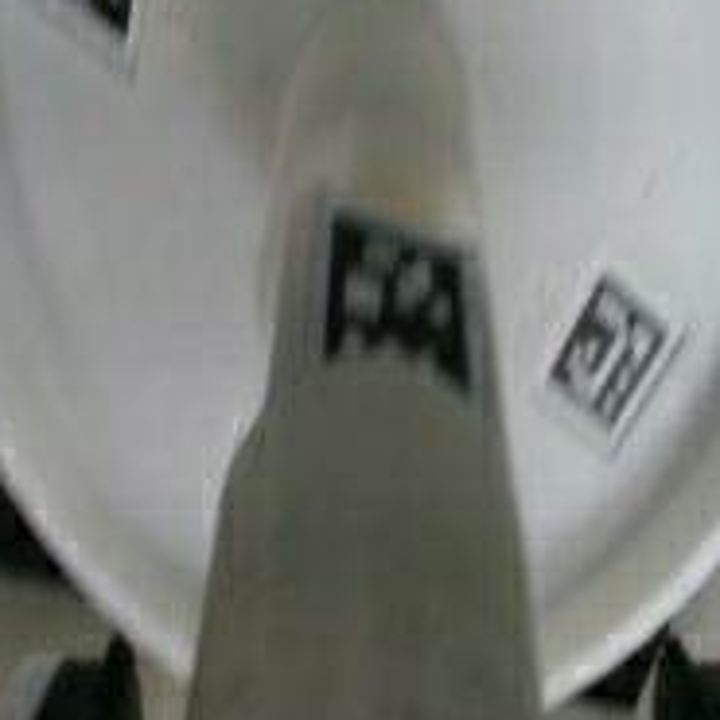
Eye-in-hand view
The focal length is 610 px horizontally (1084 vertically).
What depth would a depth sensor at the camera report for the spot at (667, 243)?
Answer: About 0.137 m
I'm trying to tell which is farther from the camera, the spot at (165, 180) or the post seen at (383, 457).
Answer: The spot at (165, 180)
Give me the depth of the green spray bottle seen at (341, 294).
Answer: Not in frame
